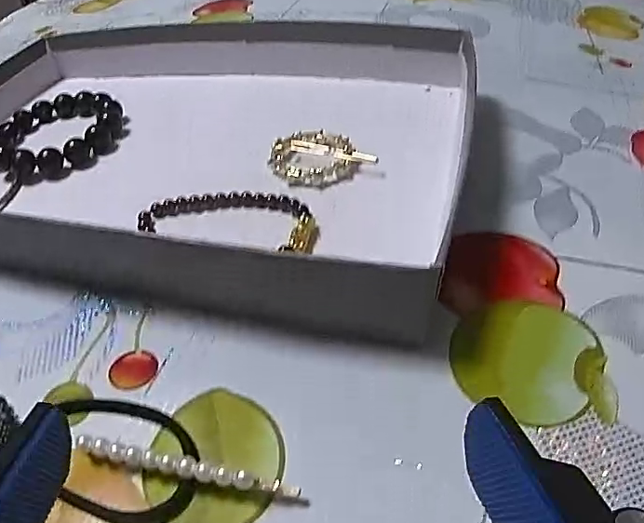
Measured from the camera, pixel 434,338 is 0.19 m away.
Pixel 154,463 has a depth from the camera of 0.15 m.
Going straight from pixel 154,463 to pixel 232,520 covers 0.03 m.
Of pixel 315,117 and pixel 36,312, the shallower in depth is pixel 36,312.
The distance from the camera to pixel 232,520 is 0.14 m.
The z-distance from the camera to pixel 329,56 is 0.32 m.
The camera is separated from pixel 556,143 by 0.27 m.
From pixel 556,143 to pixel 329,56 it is 0.14 m.
